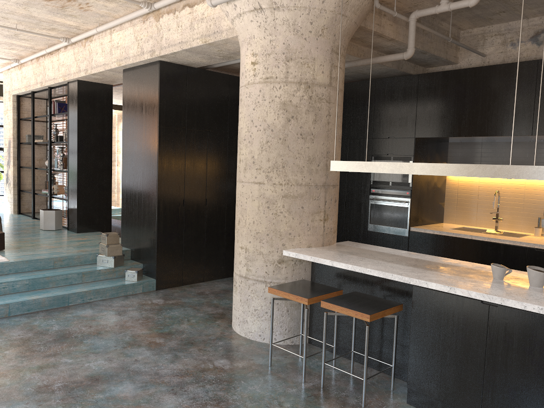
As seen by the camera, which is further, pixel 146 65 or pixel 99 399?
pixel 146 65

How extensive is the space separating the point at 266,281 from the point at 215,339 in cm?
78

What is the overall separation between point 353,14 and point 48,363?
4.14 meters

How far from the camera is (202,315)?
536cm

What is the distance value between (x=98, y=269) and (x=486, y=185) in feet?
17.9

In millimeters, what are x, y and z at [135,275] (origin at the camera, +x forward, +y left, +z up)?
(6143, 1784, -939)

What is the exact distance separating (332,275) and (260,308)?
0.79 meters

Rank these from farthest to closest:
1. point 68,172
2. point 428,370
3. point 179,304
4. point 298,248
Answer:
point 68,172 > point 179,304 > point 298,248 > point 428,370

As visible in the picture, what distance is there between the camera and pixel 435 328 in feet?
10.9

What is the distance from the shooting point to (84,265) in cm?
627

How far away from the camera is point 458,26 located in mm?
6707

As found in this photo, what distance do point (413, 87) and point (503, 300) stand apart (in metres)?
4.05

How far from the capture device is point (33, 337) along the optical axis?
178 inches

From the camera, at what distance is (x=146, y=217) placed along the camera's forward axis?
6401 millimetres

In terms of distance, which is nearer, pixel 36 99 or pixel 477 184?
pixel 477 184

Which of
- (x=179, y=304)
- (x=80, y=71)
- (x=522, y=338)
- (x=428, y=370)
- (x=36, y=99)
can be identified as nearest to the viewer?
(x=522, y=338)

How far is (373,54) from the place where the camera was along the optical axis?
6310mm

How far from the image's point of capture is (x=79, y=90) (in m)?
7.83

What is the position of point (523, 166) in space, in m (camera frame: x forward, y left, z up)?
(3.07, -1.64, 0.24)

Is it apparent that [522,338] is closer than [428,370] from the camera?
Yes

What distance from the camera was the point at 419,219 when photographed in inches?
262

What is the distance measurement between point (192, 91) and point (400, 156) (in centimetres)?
301

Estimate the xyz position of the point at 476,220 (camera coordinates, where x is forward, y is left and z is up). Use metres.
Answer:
(6.82, -2.96, -0.23)
